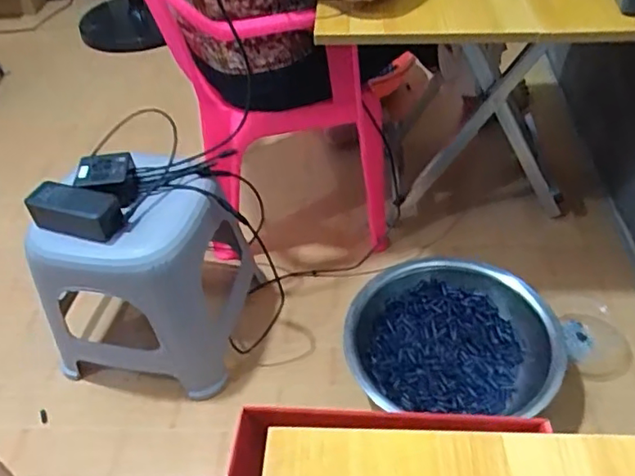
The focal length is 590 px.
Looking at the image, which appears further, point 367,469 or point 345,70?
point 345,70

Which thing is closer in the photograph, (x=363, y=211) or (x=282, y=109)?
(x=282, y=109)

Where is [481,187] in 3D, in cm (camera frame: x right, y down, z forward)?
(38.7, -11.9, 139.4)

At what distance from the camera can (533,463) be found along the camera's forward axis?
377 mm

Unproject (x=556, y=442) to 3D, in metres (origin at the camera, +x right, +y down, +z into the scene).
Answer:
(0.155, 0.133, 0.385)

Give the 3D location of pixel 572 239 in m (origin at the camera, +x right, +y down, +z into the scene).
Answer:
(0.529, 0.003, 1.229)

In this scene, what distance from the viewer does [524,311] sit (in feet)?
3.349

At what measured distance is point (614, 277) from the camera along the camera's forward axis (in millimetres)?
1174

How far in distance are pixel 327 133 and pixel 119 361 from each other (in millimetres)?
778

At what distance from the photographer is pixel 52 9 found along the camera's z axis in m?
2.123

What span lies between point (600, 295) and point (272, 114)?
2.245 ft

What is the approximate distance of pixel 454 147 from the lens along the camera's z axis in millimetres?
1145

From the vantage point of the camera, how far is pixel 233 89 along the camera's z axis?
1035 mm

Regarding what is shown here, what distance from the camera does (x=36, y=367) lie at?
104.8 cm

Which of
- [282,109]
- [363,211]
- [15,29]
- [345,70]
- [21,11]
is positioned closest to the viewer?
[345,70]

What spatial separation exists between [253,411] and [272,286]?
0.439 m

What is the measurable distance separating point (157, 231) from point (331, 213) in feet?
1.848

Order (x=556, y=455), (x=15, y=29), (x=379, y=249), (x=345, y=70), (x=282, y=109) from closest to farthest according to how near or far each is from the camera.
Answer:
(x=556, y=455)
(x=345, y=70)
(x=282, y=109)
(x=379, y=249)
(x=15, y=29)

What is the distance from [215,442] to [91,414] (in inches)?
9.04

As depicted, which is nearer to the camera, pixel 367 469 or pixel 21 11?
pixel 367 469

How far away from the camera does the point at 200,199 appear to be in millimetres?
925

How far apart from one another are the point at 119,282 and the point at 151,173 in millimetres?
187

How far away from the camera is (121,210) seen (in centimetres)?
88.7
